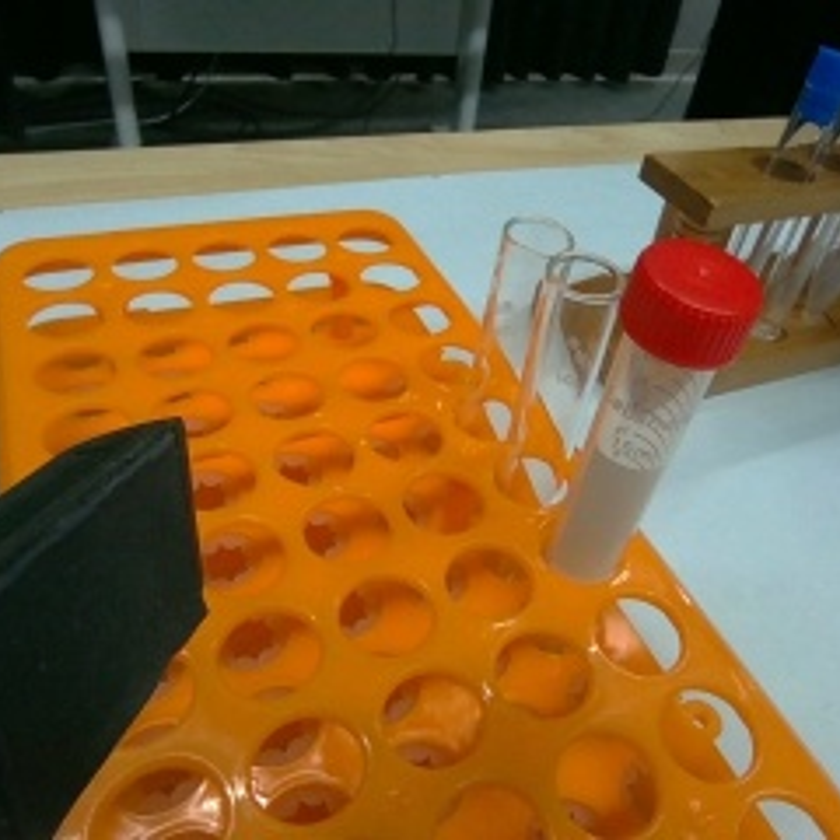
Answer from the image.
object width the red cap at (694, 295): 19 mm
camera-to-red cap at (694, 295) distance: 113 mm
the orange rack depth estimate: 142 mm
